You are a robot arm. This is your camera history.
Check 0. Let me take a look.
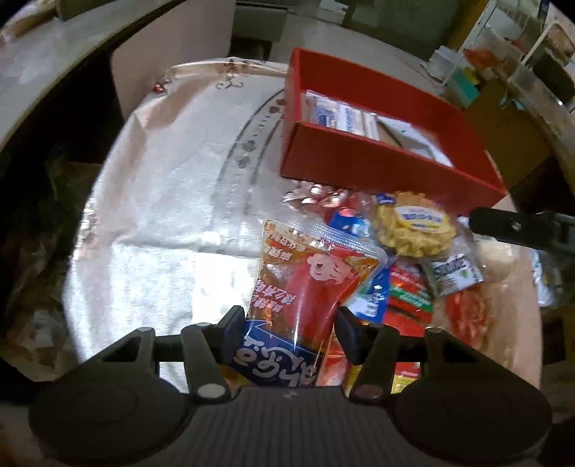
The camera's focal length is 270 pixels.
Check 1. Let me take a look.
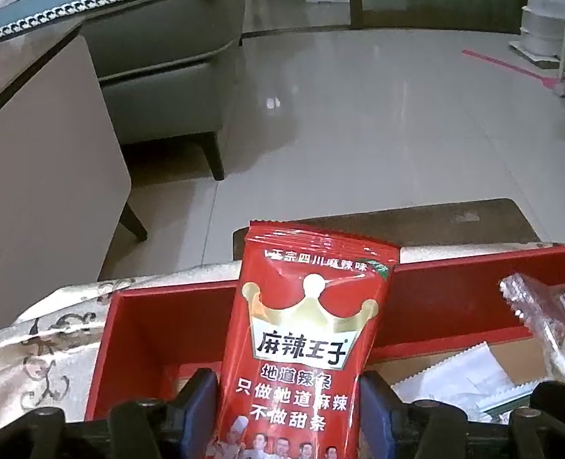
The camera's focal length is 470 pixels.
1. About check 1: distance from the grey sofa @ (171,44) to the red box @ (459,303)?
61.3 cm
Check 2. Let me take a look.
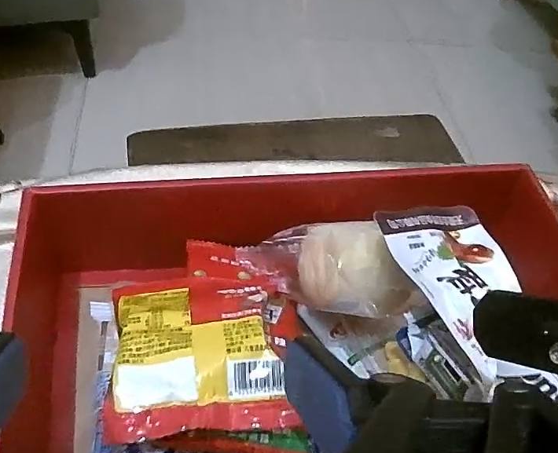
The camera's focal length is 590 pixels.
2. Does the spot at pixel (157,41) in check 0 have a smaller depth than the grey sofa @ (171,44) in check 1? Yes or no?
yes
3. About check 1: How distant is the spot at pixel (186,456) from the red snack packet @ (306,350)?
6.5 cm
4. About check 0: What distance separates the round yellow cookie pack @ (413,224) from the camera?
21.2 cm
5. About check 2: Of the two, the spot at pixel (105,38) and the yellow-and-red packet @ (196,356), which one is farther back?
the spot at pixel (105,38)
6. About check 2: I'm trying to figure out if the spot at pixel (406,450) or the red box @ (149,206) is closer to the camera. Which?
the spot at pixel (406,450)
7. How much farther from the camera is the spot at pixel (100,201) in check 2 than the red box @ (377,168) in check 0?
4.1 cm
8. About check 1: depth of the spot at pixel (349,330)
15.5 cm
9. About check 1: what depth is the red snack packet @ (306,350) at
15.2 cm
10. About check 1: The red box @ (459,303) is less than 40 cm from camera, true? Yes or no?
yes
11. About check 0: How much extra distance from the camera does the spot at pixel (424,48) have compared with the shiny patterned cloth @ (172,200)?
108.5 cm
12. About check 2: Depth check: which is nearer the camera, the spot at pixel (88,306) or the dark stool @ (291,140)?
the spot at pixel (88,306)
